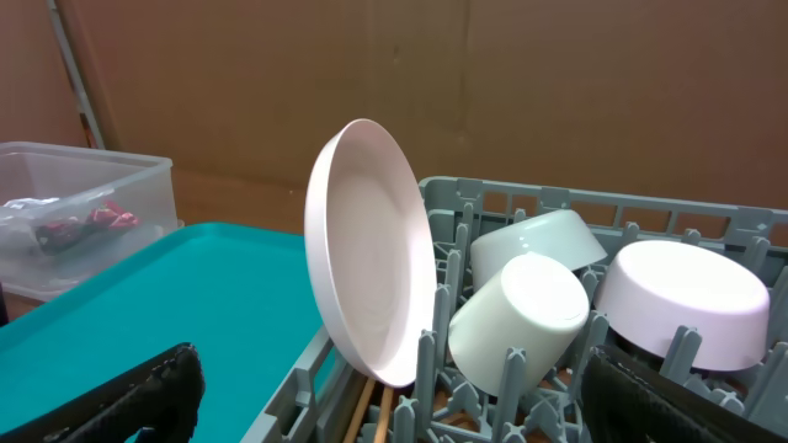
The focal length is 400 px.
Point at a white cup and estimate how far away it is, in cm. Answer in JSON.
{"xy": [526, 311], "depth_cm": 22.9}
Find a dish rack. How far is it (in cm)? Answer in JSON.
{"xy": [304, 416], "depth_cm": 20.4}
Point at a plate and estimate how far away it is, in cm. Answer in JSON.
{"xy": [371, 256], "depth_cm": 30.2}
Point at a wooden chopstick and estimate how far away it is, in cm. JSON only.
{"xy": [362, 405], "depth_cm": 26.8}
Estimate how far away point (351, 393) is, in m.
0.259
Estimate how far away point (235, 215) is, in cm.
62.1
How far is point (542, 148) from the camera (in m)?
0.554
